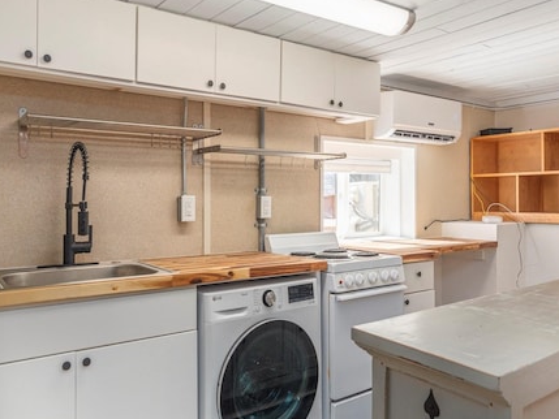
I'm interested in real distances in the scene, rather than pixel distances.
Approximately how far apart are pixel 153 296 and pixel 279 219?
1259mm

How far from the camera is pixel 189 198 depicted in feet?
8.80

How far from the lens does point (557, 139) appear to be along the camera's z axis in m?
3.82

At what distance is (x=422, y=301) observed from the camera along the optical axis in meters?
2.99

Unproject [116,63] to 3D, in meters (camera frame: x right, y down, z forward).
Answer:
(-0.72, -0.65, 2.18)

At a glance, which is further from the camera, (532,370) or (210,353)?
(210,353)

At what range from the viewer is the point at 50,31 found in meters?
2.04

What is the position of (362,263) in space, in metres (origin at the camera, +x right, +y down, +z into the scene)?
(0.44, 0.29, 2.56)

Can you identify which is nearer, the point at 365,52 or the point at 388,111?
the point at 365,52

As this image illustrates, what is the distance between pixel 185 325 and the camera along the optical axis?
6.73ft

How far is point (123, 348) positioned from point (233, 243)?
1087mm

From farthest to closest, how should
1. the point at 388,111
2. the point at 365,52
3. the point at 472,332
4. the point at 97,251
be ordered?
the point at 388,111
the point at 365,52
the point at 97,251
the point at 472,332

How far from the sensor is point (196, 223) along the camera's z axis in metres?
2.74

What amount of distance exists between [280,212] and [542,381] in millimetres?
2198

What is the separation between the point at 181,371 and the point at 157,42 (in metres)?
1.48

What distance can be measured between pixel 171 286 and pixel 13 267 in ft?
2.62

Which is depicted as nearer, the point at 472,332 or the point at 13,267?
the point at 472,332

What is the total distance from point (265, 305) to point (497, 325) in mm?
1157

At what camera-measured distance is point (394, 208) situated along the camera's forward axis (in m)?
4.00

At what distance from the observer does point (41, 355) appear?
1749 millimetres

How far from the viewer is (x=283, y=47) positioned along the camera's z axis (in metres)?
2.67

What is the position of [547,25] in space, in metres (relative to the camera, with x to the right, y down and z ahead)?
(1.41, -0.97, 2.45)

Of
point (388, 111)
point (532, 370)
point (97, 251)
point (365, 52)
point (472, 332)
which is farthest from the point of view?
point (388, 111)
